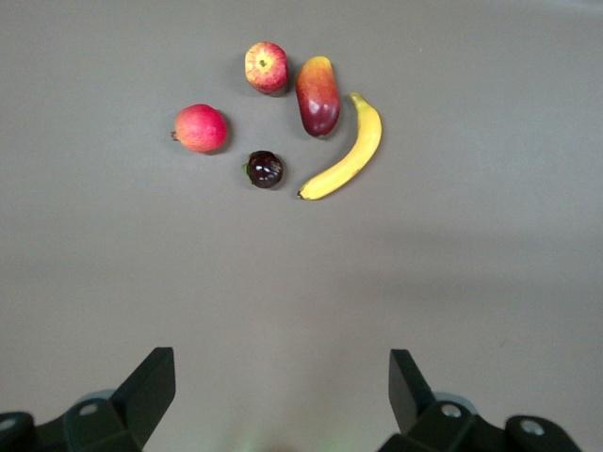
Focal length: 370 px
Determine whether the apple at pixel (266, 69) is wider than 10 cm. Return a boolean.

False

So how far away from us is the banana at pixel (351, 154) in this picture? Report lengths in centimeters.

~58.0 cm

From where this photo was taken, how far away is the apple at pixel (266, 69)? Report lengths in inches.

~21.4 in

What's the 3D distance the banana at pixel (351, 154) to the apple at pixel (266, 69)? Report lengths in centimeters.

~18.3 cm

